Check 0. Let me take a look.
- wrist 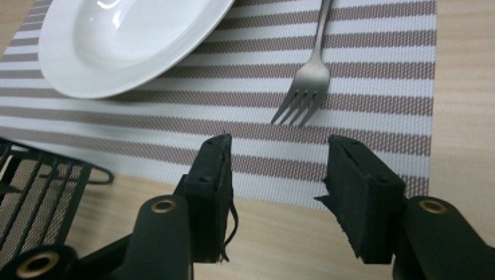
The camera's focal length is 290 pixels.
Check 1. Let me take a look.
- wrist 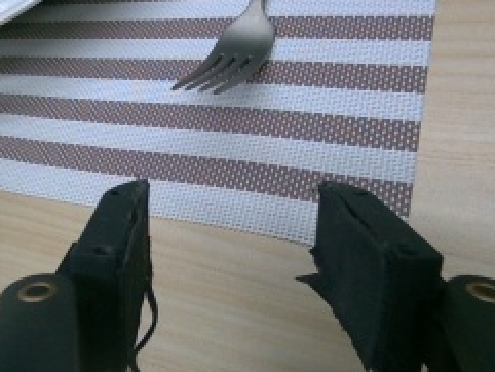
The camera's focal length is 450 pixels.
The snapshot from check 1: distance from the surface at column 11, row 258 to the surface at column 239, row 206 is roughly ninety-four millimetres
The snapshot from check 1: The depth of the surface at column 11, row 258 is one hundred sixty-eight millimetres.
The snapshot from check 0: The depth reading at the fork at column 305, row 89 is one hundred eighty-three millimetres.
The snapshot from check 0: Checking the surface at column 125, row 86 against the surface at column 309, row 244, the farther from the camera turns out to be the surface at column 125, row 86.
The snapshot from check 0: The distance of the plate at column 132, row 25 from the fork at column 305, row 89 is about one hundred eighty-five millimetres.
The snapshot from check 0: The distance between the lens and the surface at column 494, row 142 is one hundred thirty-eight millimetres.
